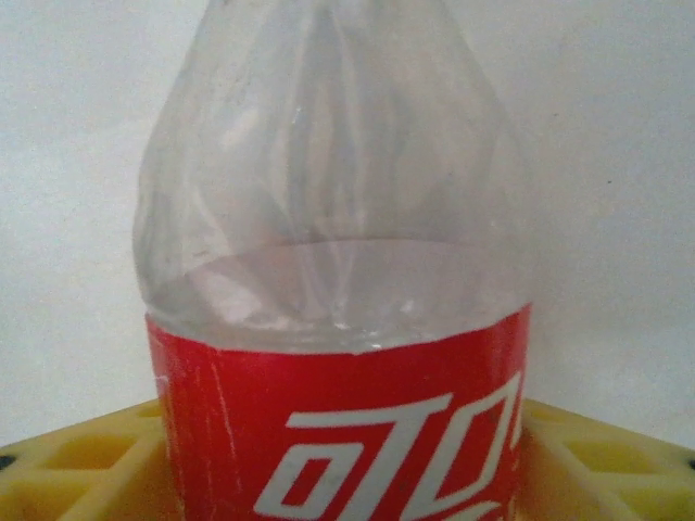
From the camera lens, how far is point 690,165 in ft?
0.320

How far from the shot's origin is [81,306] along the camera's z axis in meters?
0.114

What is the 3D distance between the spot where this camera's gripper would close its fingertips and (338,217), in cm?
4.5

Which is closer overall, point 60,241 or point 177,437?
point 177,437

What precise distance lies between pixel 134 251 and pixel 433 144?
0.079 meters

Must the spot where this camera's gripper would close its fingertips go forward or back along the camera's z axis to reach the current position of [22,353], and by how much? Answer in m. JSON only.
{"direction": "forward", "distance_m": 0.025}

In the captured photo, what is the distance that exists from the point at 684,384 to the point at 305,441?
0.359 ft

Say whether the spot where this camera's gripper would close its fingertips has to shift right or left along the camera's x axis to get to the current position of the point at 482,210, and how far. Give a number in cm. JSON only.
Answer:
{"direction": "right", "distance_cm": 3.1}

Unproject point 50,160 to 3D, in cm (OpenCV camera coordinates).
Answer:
(-7.3, -2.5, 10.5)

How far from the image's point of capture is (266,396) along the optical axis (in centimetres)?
5.2

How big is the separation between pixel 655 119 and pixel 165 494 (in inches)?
4.86

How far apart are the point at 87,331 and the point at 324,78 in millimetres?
92

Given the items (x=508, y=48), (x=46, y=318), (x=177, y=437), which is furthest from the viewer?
(x=46, y=318)

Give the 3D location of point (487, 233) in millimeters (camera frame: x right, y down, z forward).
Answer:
(34, -6, 102)

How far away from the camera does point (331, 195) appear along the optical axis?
10.1 cm

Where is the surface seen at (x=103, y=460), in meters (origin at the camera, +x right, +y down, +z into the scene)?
(-0.042, 0.035, 0.073)

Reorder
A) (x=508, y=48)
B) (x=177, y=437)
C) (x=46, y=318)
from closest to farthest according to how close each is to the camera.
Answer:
(x=177, y=437) → (x=508, y=48) → (x=46, y=318)

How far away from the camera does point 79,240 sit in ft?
0.359

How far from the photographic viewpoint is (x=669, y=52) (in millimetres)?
91

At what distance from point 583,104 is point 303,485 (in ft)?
0.312

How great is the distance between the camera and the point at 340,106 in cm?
9.9

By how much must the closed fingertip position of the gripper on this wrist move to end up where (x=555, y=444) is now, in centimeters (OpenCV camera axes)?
(3.3, -0.4, -2.5)

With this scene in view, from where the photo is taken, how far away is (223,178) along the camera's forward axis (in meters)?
0.101

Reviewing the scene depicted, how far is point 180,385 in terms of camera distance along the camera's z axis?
58 millimetres

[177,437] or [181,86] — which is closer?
[177,437]

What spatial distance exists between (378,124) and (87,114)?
70 millimetres

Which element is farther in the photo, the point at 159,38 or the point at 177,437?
the point at 159,38
